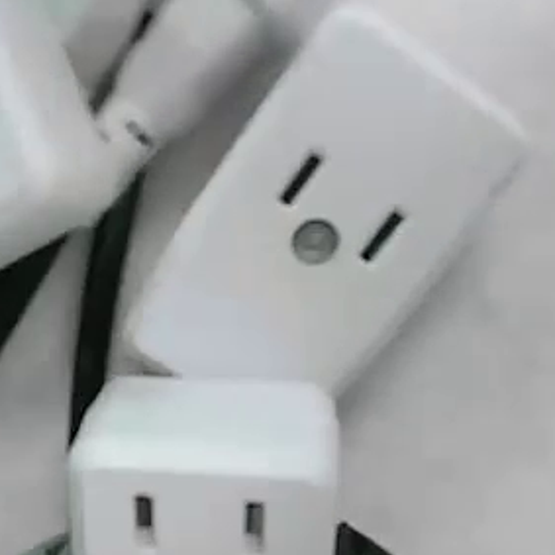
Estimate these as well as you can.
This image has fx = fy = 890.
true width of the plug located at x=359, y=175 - 28 millimeters.
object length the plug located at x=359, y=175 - 43 millimeters.
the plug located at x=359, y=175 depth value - 102 millimeters.
